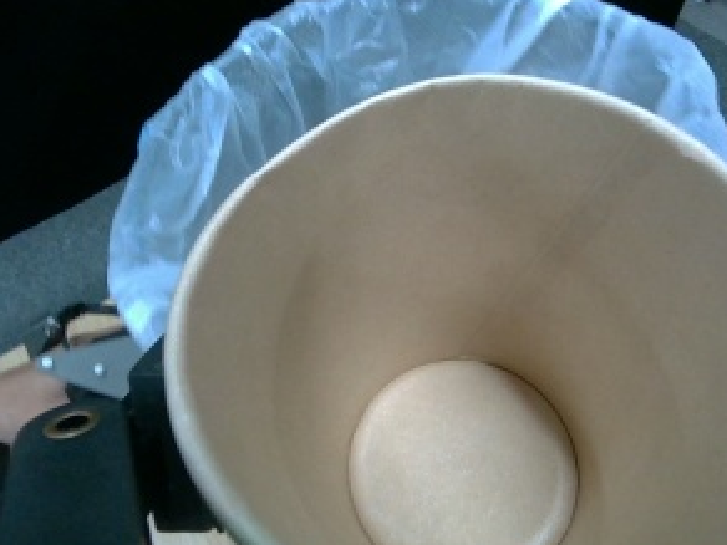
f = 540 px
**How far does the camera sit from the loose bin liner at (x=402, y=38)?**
29.0 centimetres, roughly.

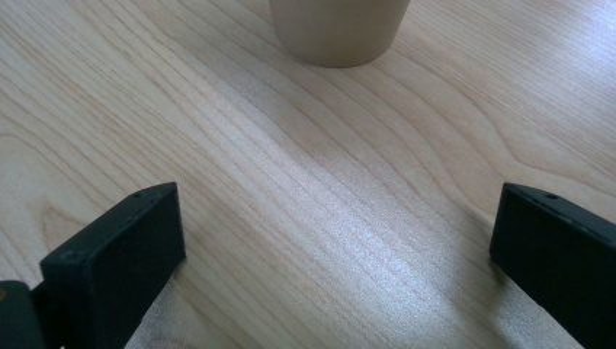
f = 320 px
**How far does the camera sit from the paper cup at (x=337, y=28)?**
10.8 centimetres, roughly.

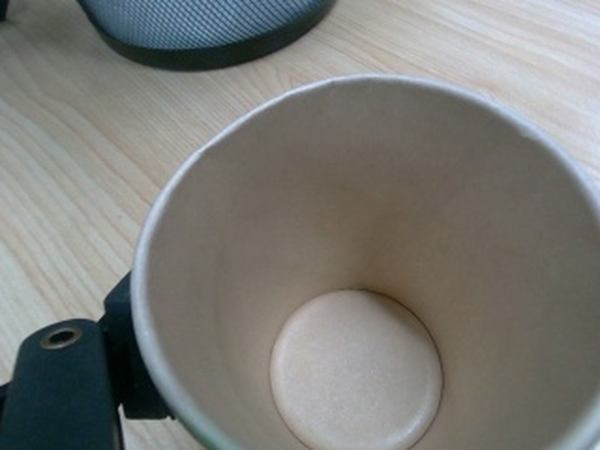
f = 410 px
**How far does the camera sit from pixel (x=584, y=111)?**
21.4 centimetres, roughly.

